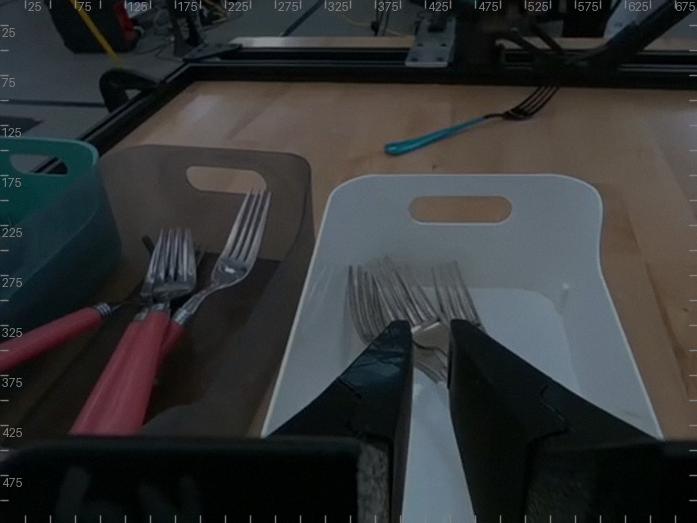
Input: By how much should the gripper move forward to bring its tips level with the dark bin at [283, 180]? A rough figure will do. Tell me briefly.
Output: Looks like 8 inches.
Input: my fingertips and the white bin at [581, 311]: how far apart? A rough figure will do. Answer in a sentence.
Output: I estimate 7 inches.
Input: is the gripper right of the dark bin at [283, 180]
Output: Yes.
